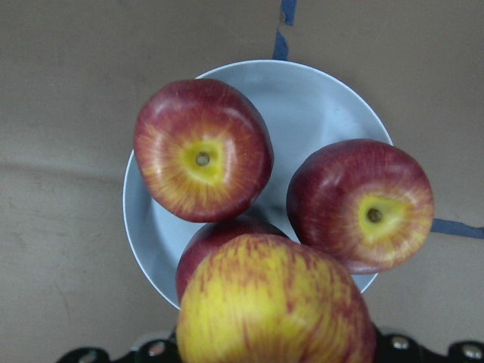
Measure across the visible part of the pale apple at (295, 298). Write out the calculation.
Real size ≈ 5.8 cm
Endpoints: (183, 298), (361, 298)
Size in pixels = 361 − 183 = 178 px
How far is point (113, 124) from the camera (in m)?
0.239
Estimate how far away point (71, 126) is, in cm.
23.9
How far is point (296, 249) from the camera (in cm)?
11.7
